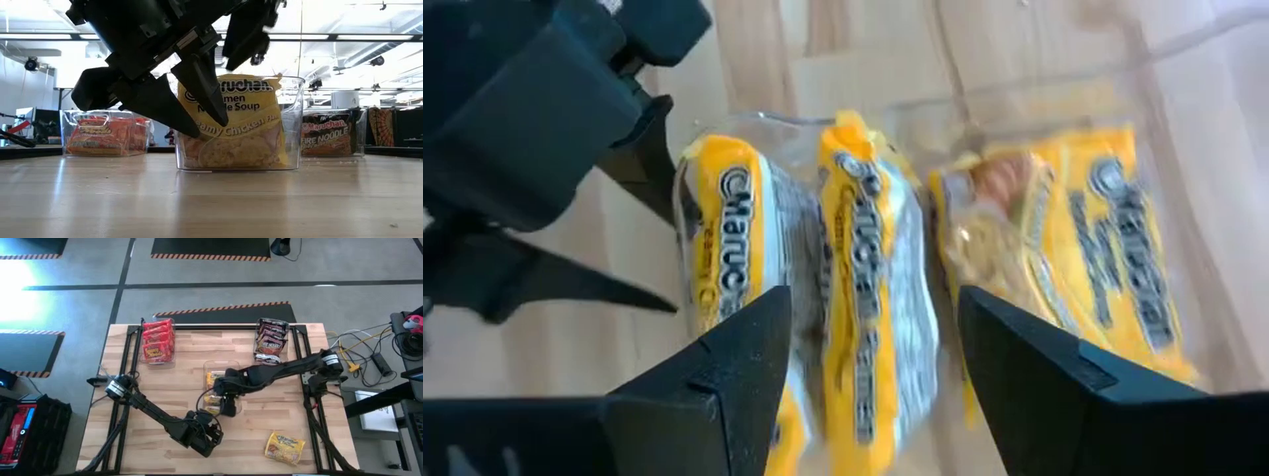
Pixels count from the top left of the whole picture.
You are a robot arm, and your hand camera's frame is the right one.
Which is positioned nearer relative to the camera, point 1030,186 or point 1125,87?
point 1030,186

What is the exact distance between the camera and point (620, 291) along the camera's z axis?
181 mm

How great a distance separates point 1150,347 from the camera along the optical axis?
21.1 centimetres

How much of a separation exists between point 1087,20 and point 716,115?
23.9 cm

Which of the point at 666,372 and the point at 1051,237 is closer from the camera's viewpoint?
the point at 666,372

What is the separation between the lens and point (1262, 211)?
24.7 centimetres

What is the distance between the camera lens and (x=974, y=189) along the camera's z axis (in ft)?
0.729

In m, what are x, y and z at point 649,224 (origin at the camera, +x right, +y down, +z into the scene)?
(-0.117, -0.007, 0.264)

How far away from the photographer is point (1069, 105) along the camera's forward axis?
259mm

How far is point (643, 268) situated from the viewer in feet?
0.858

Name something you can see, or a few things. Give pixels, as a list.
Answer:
- yellow packets (866, 330)

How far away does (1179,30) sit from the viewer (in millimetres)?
261

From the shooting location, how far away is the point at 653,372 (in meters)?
0.065

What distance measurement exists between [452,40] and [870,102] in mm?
207

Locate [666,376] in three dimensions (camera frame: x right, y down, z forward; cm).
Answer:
(-2.6, 2.1, 6.4)

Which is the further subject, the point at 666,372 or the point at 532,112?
the point at 532,112

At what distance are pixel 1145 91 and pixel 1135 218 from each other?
93 mm
